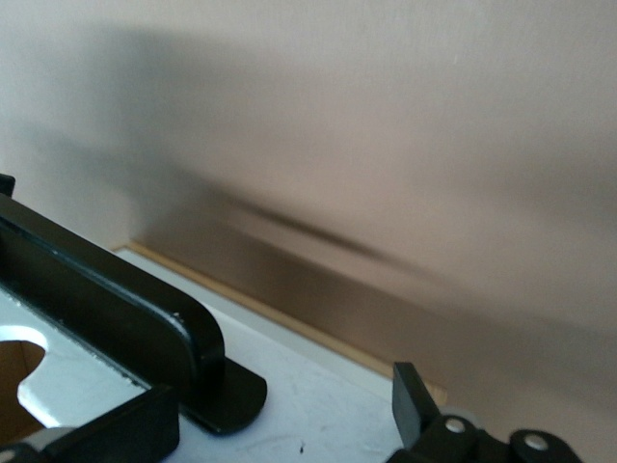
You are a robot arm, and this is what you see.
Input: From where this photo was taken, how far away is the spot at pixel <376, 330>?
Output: Its depth is about 0.280 m.
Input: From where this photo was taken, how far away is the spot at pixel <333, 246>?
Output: Its depth is about 0.271 m.
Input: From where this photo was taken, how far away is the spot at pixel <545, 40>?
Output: Its depth is about 0.174 m.
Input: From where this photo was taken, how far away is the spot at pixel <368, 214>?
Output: Its depth is about 0.249 m.
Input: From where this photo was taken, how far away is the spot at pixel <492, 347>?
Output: Its depth is about 0.242 m.
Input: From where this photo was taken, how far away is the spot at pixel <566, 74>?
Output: Its depth is about 0.175 m.
